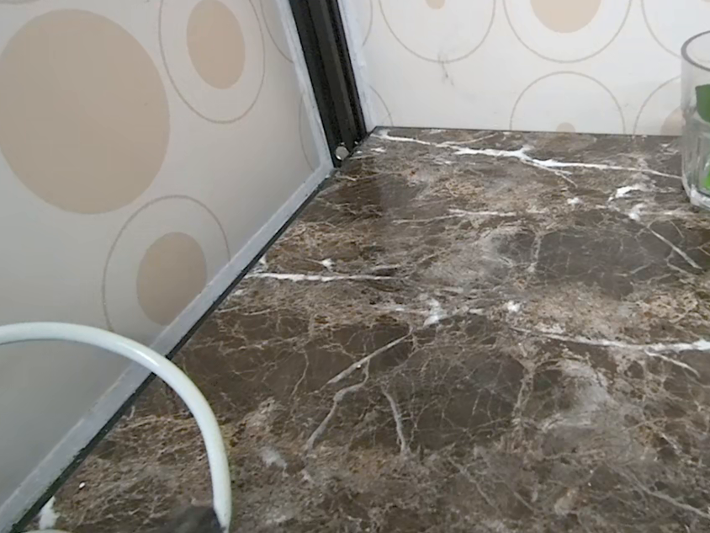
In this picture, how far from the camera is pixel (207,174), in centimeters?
44.6cm
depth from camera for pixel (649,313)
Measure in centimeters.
26.7cm
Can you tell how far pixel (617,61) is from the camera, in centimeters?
42.0cm
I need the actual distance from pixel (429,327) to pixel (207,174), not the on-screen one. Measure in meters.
0.221m
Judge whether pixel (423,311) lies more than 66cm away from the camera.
no
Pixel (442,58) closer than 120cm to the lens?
yes
